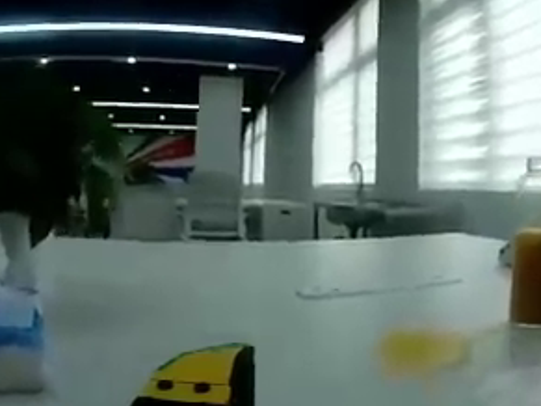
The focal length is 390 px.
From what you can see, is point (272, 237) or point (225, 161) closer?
point (272, 237)

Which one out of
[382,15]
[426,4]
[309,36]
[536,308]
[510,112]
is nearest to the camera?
[536,308]

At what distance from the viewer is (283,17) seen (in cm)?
400.5

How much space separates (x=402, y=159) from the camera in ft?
8.101

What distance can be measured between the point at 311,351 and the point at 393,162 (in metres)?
2.384

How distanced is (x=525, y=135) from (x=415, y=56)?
44.96 inches

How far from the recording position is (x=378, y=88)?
9.335 feet

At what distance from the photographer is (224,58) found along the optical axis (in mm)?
5185

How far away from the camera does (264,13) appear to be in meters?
3.939

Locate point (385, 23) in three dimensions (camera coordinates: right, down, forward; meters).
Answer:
(0.833, -1.402, 2.739)

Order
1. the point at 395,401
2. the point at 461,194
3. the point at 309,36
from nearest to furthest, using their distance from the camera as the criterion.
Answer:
1. the point at 395,401
2. the point at 461,194
3. the point at 309,36

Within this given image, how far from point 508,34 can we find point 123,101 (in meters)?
5.556

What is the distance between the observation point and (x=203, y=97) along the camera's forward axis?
17.973 ft

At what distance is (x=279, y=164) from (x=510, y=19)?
4463 millimetres

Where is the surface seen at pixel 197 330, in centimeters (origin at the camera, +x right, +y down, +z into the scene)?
(-9.4, 15.1, 45.6)

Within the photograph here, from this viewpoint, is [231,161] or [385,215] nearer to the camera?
[385,215]

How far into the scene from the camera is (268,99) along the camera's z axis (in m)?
5.966

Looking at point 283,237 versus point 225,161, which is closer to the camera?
point 283,237

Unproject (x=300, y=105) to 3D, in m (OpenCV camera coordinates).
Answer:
(0.362, -1.269, 5.042)

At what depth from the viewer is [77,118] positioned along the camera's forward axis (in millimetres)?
465

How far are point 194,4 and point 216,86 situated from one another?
1818mm

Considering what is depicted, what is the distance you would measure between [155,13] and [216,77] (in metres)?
1.773

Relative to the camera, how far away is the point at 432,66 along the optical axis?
7.056ft
